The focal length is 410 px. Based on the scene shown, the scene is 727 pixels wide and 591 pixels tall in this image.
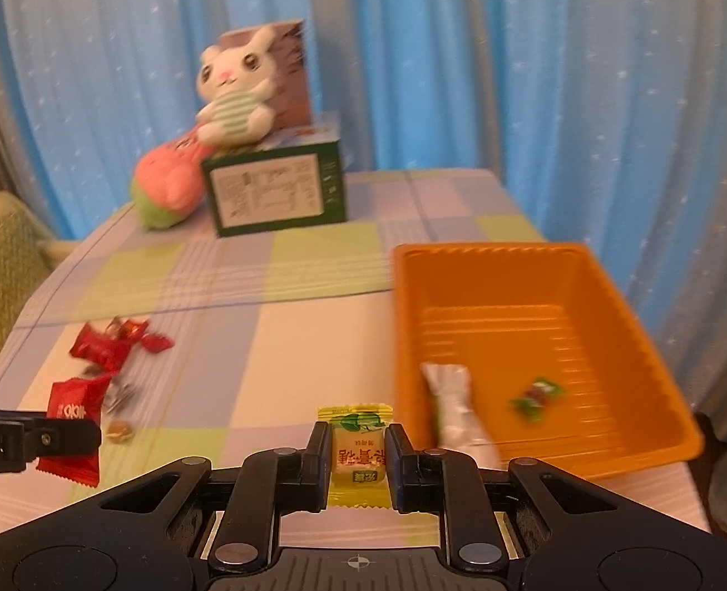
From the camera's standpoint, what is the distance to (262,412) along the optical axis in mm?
353

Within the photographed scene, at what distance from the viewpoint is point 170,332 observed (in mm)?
451

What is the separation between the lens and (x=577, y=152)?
0.77 meters

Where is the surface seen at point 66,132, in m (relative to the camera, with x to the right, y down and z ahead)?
(-0.968, -0.565, 1.044)

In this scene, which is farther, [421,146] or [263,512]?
[421,146]

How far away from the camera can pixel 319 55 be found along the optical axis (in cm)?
72.5

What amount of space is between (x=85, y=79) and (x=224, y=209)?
858 mm

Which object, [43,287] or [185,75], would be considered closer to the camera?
[43,287]

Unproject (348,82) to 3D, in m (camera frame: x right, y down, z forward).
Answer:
(-0.028, -0.419, 0.744)

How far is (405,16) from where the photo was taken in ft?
2.37

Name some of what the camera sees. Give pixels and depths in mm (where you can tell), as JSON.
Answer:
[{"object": "yellow wrapped candy", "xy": [357, 450], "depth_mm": 133}, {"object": "orange plastic tray", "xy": [631, 452]}]

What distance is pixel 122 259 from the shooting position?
610 mm

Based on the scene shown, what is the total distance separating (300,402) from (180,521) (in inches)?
11.89

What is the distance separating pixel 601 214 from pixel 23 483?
1068 mm

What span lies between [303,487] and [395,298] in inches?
11.27

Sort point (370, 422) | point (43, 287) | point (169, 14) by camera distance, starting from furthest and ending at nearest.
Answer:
point (169, 14) → point (43, 287) → point (370, 422)

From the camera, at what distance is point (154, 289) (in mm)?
527

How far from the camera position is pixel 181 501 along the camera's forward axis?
0.217 ft
